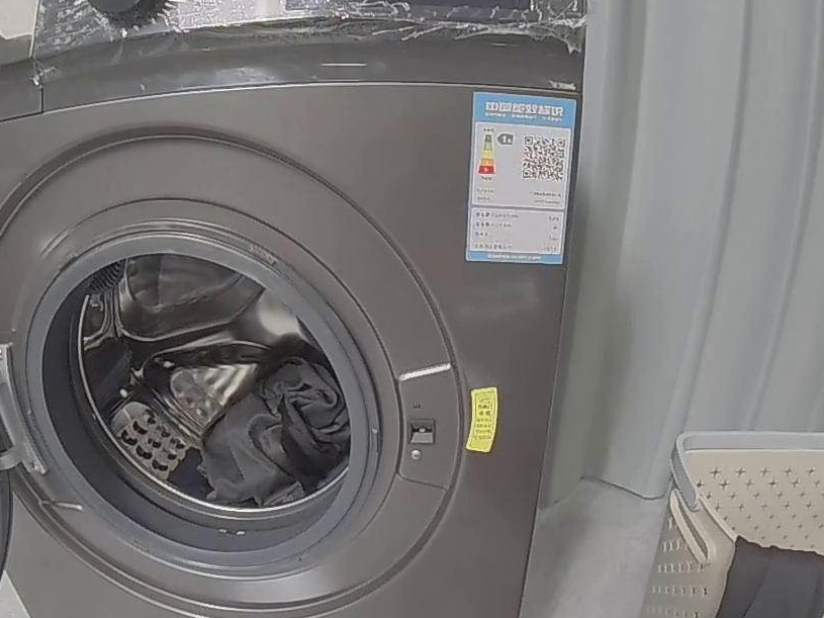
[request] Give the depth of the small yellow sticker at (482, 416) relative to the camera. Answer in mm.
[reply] It's roughly 398 mm from the lens.
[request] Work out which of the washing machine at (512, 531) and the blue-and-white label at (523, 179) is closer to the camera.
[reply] The blue-and-white label is in front.
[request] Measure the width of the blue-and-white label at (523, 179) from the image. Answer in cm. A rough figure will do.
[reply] roughly 7 cm
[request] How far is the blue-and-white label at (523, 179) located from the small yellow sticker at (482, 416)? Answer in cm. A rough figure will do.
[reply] Estimated: 17 cm.
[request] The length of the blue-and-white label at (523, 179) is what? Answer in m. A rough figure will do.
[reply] 0.11 m, roughly.
